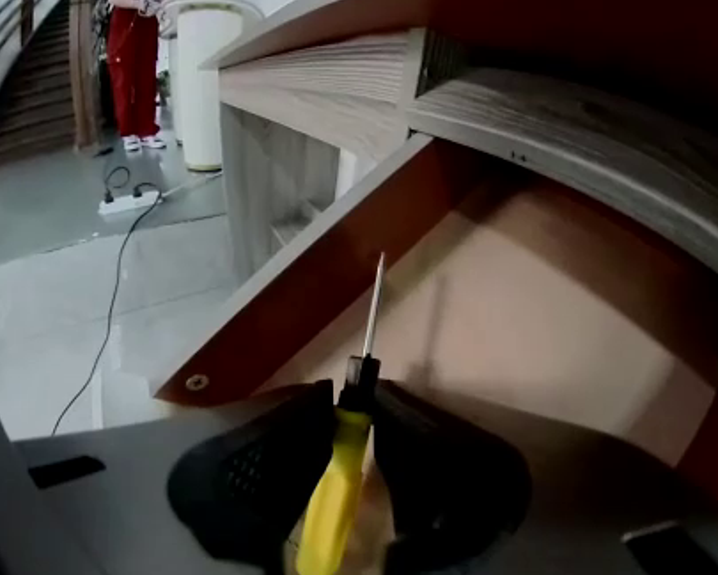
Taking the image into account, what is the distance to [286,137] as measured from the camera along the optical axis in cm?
65.2

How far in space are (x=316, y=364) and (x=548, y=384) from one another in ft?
0.371

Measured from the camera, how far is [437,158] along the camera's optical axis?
0.383 feet

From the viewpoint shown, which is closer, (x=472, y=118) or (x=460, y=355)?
(x=472, y=118)

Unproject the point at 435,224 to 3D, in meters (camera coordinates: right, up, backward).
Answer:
(0.044, 0.035, -0.146)

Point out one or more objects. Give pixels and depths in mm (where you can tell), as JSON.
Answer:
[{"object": "open drawer", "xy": [311, 286], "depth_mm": 126}, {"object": "screwdriver", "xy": [334, 492]}]

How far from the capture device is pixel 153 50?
3.700 ft

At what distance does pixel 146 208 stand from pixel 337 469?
1.007 metres

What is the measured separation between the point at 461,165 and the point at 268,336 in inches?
5.29

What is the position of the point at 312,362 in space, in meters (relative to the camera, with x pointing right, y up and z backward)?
(-0.026, -0.043, -0.148)

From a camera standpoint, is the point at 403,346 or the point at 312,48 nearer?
the point at 403,346

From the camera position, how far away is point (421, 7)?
2.52 inches

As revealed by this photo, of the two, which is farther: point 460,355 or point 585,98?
point 460,355

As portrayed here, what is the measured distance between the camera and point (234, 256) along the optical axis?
78.2cm

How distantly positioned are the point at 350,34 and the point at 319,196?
2.455 ft

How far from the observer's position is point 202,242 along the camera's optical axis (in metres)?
0.727

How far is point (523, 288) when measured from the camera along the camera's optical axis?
0.113 m

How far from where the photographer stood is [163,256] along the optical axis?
0.655 m
